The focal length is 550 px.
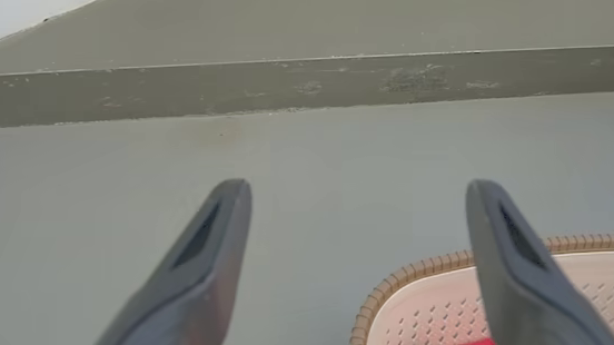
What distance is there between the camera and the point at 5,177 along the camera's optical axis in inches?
25.13

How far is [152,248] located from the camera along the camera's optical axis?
563mm

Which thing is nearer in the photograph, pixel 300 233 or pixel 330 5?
pixel 300 233

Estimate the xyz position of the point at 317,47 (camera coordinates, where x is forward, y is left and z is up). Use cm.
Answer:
(66.7, -1.4, 15.5)

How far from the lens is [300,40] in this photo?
0.68 m

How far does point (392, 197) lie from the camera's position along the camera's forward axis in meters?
0.59

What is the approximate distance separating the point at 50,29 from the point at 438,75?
496mm

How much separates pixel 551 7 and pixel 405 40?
0.740ft

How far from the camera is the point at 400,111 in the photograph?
0.69 meters

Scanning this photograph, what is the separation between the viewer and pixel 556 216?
22.28 inches

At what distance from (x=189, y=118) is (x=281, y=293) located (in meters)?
0.28

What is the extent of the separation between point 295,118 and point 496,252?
60.5 centimetres

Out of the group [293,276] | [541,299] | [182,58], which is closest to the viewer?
[541,299]

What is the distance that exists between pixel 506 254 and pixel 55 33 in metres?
0.73

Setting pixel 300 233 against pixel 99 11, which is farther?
pixel 99 11

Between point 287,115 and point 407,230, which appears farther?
point 287,115

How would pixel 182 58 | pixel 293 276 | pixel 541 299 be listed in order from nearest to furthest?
1. pixel 541 299
2. pixel 293 276
3. pixel 182 58

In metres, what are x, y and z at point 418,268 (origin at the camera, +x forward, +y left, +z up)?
(0.372, -0.078, -0.066)

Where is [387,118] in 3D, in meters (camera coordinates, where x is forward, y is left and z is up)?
(0.681, -0.103, 0.069)

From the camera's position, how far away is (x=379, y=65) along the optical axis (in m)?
0.66

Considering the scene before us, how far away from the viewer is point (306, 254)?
552 mm

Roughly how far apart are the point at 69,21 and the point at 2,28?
0.256 feet

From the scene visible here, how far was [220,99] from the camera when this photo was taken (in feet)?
2.24
